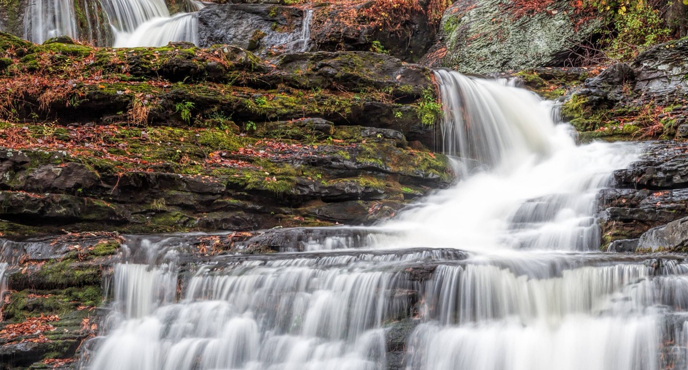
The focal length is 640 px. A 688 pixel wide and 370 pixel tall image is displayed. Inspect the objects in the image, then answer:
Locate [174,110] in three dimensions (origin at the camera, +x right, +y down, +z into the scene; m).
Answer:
(-2.90, -1.27, 10.82)

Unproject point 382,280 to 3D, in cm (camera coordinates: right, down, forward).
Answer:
(39, 98, 648)

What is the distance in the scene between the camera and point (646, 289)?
20.2ft

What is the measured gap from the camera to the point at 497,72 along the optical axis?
15.1 m

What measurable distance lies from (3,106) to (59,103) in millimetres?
826

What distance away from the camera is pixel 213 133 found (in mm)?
10546

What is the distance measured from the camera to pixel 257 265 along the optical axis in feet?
23.0

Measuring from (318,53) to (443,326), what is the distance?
7878 mm

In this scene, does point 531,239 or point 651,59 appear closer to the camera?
point 531,239

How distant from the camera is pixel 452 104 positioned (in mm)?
12536

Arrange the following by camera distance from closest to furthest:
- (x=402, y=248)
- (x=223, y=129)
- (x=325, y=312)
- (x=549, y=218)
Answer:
(x=325, y=312) → (x=402, y=248) → (x=549, y=218) → (x=223, y=129)

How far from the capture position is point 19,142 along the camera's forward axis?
8.86 meters

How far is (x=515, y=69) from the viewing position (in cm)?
1568

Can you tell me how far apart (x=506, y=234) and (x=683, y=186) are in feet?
7.88

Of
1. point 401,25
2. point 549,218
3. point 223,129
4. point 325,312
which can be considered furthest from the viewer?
point 401,25

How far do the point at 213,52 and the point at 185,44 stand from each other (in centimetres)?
77

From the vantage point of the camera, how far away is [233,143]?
1054cm

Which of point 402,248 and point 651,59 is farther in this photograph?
point 651,59

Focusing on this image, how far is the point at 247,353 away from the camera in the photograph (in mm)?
6379

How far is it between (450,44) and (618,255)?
1124 centimetres

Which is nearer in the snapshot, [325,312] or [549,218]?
[325,312]

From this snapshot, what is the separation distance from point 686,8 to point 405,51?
697 centimetres

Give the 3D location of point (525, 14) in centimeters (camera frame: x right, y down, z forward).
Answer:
(463, -435, 1642)
